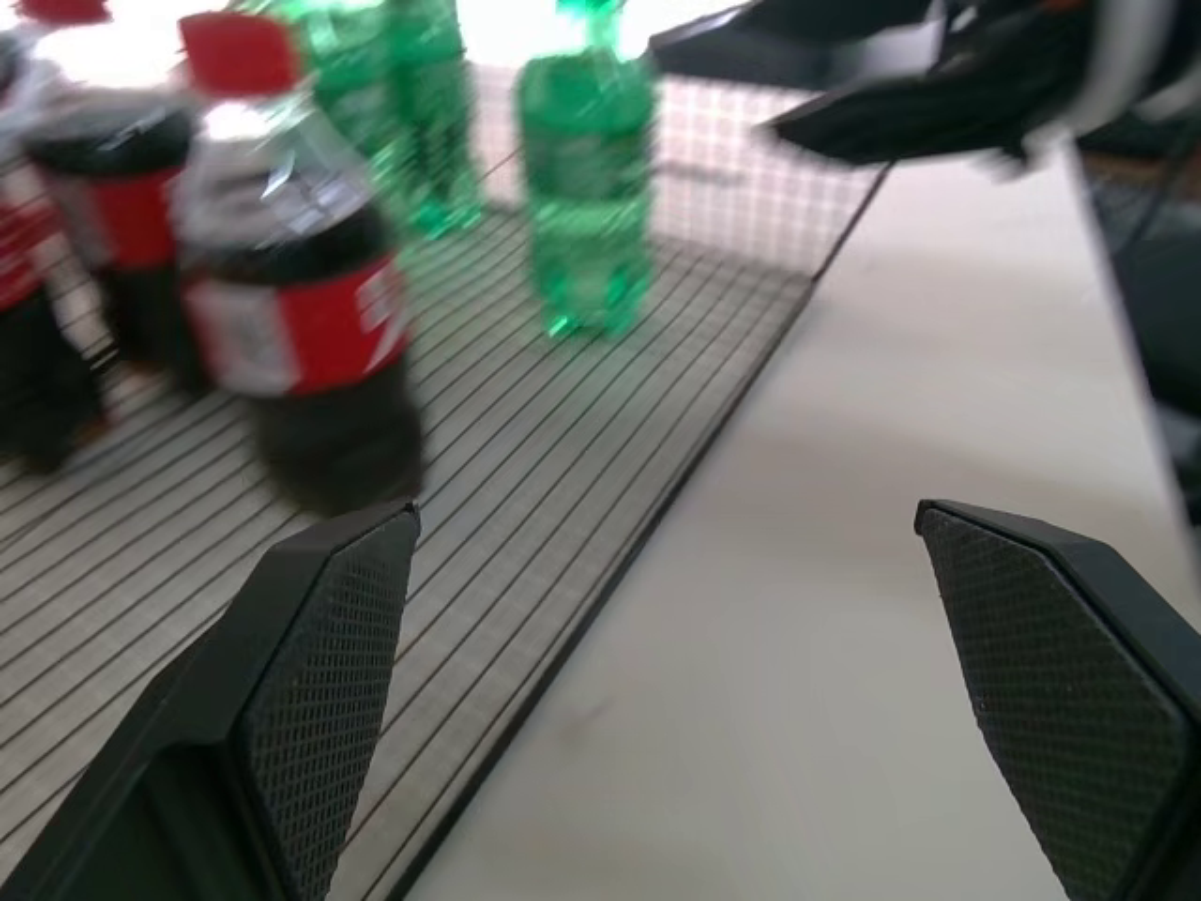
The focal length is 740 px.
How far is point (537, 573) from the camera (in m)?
0.251
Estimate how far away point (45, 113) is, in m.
0.241
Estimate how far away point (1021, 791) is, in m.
0.080
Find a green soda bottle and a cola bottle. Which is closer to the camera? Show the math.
Green soda bottle: at (586, 98), depth ≈ 29.0 cm
Cola bottle: at (297, 301), depth ≈ 20.3 cm
Comparison: 20.3 < 29.0
Closer: cola bottle
